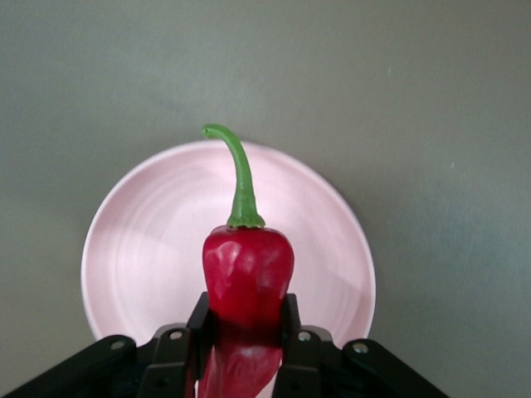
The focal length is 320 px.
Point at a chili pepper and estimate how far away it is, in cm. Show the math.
Location: (247, 256)
Endpoints: (203, 261), (293, 262)
Size in the image = √((293 − 203)² + (262 − 261)²) = 90 px
Physical size ≈ 3.7 cm
Distance = focal length × physical size ÷ size in the image = 320 × 3.7 ÷ 90 = 13.2 cm
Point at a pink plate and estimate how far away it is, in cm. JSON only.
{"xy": [143, 282], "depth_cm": 23.6}
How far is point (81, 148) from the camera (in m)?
0.233
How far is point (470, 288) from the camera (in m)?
0.225
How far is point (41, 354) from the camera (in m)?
0.262
